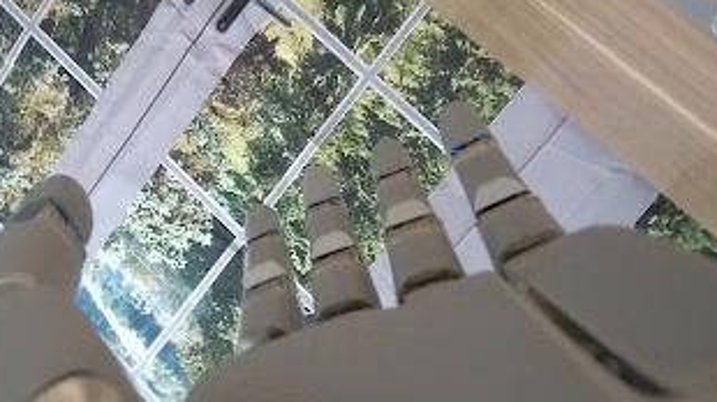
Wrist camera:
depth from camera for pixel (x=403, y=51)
roughly 51.7 cm
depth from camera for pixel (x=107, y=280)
roughly 53.6 cm
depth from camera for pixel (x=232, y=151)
roughly 52.2 cm
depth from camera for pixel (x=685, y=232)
roughly 53.0 cm
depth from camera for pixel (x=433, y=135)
roughly 52.3 cm
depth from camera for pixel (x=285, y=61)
roughly 51.7 cm
